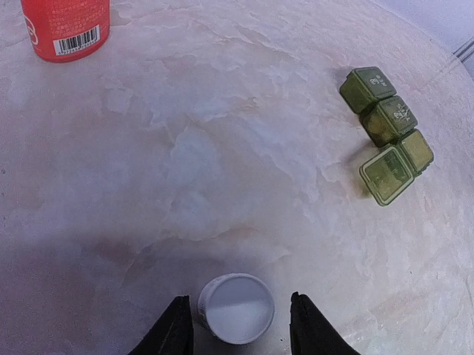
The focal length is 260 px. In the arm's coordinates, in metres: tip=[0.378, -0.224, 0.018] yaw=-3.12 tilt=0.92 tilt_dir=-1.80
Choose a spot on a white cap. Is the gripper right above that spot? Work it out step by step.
White cap: pixel (235, 308)
Spot straight below the gripper: (241, 306)
Offset right in the picture ≈ -0.005 m
Offset up in the picture ≈ 0.000 m
Picture right, in the arm's axes = (cos(yaw), sin(yaw)) = (cos(-3.12), sin(-3.12)) = (-1.000, -0.022)
Picture up, in the arm's axes = (-sin(yaw), cos(yaw)) = (0.022, -1.000)
Move = offset right * picture right + offset up * picture up = -0.005 * (-1.000, -0.022) + 0.000 * (0.022, -1.000) = (0.005, 0.000) m
Goal = tip + move = (0.378, -0.224) + (0.005, 0.000) = (0.383, -0.224) m
Distance to move = sqrt(0.005^2 + 0.000^2) = 0.005 m
Lined up (within 0.02 m)? 0.005 < 0.02, so yes
